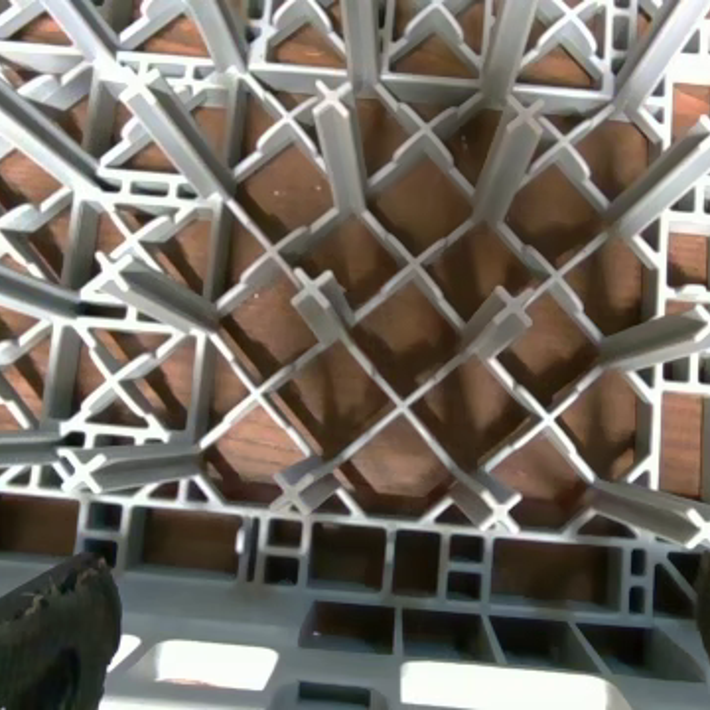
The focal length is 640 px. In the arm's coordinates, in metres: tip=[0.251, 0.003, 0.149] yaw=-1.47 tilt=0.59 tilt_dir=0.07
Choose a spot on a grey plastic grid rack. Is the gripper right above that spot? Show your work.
Grey plastic grid rack: pixel (411, 598)
Spot straight below the gripper: (388, 497)
Offset right in the image ≈ 0.009 m
Offset up in the image ≈ -0.036 m
Image right, in the arm's axes = (cos(yaw), sin(yaw)) = (cos(-1.47), sin(-1.47)) = (0.101, -0.995)
Image up, in the arm's axes = (-sin(yaw), cos(yaw)) = (0.995, 0.101)
Move = offset right × image right + offset up × image up = 0.009 × (0.101, -0.995) + (-0.036) × (0.995, 0.101) = (-0.035, -0.013) m
New position = tip + move = (0.251, 0.003) + (-0.035, -0.013) = (0.216, -0.010) m
Distance to move = √((-0.035)² + (-0.013)²) = 0.037 m
Lined up (within 0.02 m)? 0.037 ≥ 0.02, so no
